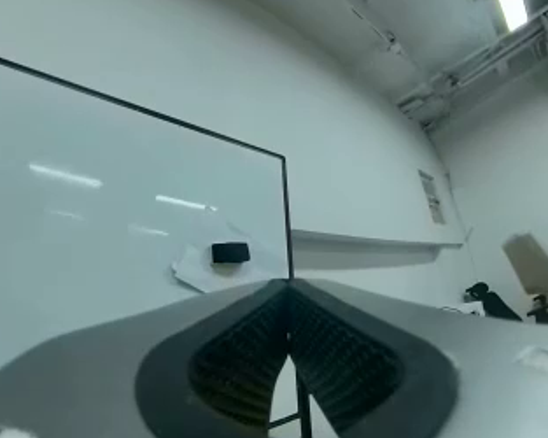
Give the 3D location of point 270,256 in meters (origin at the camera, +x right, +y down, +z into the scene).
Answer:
(-0.012, 0.122, 0.863)

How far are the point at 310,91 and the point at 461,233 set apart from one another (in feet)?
8.563

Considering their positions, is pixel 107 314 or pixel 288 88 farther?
pixel 288 88

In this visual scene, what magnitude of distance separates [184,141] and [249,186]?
0.260 m

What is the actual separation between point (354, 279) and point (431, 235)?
113.0 cm

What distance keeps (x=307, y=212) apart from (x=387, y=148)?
144.1cm

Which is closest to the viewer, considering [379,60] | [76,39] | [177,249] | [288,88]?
[177,249]

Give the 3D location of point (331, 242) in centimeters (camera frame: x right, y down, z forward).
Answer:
(34.4, 14.8, 158.4)

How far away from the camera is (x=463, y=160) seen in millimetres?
3022

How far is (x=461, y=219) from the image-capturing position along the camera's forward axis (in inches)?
117.52

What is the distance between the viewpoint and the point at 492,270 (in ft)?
8.656

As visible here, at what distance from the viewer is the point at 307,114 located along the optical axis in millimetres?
1594

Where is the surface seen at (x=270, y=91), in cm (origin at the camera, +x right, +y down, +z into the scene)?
(-2.9, -74.5, 143.2)

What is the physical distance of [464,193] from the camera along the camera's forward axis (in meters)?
2.980

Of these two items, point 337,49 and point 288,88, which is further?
point 337,49

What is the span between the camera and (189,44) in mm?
1140

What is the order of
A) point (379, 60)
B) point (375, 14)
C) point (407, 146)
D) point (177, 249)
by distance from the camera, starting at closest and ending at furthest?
point (177, 249)
point (375, 14)
point (379, 60)
point (407, 146)

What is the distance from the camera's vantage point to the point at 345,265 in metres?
1.605

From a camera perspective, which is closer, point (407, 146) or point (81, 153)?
point (81, 153)

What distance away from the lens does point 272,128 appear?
133.9cm

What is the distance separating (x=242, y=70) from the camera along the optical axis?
4.377 ft

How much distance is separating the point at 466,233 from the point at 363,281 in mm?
2240

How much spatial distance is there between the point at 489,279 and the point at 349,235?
2539mm
